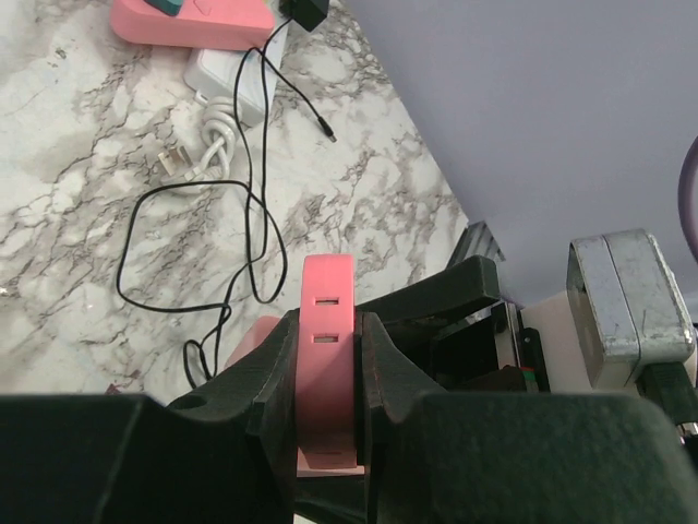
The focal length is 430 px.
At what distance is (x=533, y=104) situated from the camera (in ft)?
2.09

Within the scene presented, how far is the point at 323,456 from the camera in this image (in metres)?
0.12

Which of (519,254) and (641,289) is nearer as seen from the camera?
(641,289)

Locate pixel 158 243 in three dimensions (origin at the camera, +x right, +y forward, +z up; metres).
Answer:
(-0.149, 0.327, 0.018)

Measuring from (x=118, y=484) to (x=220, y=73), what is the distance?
40.1cm

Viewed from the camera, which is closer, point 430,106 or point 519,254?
point 430,106

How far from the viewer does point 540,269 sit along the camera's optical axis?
0.79 meters

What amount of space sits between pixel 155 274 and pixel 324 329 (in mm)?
239

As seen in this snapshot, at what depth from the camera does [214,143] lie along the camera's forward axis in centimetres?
36.4

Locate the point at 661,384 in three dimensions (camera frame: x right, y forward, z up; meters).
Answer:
(0.087, 0.119, -0.033)

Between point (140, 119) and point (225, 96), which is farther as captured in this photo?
point (225, 96)

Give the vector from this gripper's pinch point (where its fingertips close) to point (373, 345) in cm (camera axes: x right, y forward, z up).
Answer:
(1.2, -4.0, -0.1)

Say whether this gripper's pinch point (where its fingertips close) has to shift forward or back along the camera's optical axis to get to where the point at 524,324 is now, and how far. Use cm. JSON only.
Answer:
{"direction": "forward", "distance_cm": 3.4}

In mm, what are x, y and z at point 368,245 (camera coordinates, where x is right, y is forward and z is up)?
(19, 525, 27)

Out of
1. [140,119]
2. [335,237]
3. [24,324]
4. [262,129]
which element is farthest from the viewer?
[335,237]

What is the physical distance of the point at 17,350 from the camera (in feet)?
0.81

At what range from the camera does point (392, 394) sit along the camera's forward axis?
0.08 metres

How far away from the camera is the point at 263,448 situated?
3.09 inches

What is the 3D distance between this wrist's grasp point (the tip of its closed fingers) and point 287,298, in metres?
0.27

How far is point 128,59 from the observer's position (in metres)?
0.35

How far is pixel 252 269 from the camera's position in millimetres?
384

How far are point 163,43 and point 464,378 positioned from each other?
13.51 inches

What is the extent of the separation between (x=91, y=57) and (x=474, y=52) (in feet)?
1.69

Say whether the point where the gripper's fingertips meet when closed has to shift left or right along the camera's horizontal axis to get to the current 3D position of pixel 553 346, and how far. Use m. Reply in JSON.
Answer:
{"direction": "right", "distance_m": 0.086}

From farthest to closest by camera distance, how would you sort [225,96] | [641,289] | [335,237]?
[335,237] → [225,96] → [641,289]

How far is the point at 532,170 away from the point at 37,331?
0.68 m

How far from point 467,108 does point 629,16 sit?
0.757 ft
